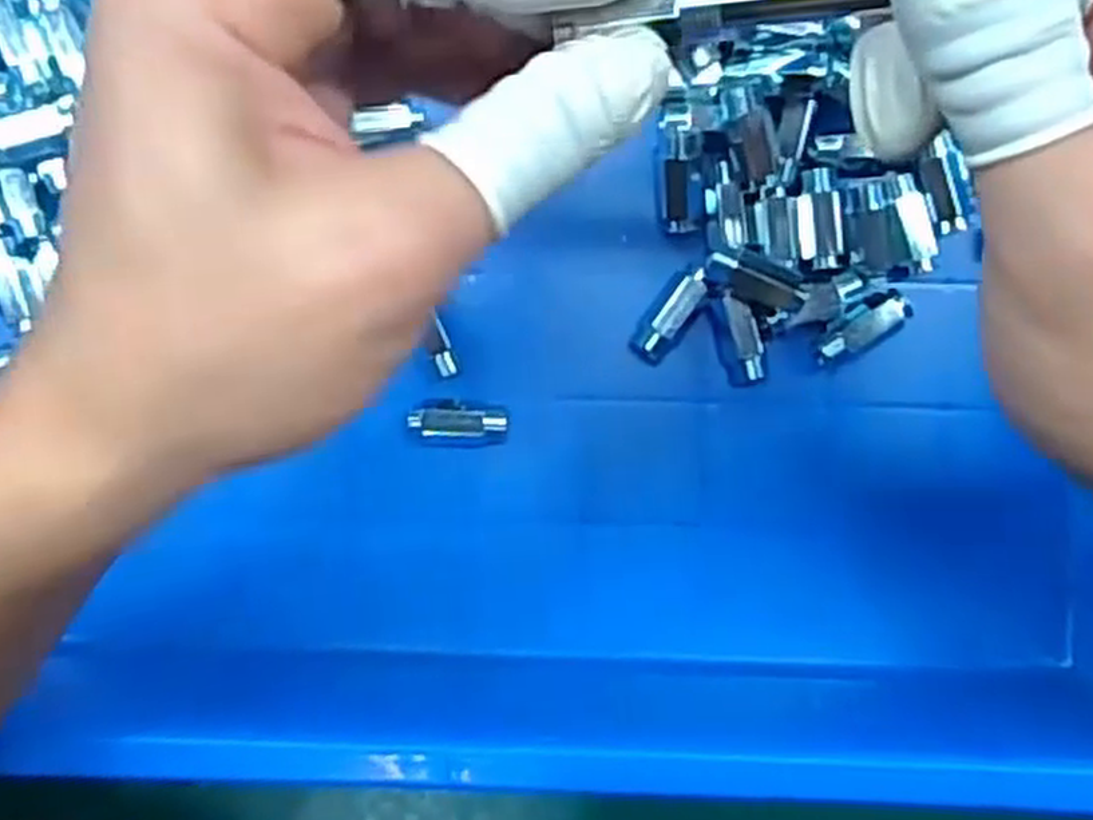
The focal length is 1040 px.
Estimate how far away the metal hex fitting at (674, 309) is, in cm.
28.8
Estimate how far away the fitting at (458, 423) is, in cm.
29.0
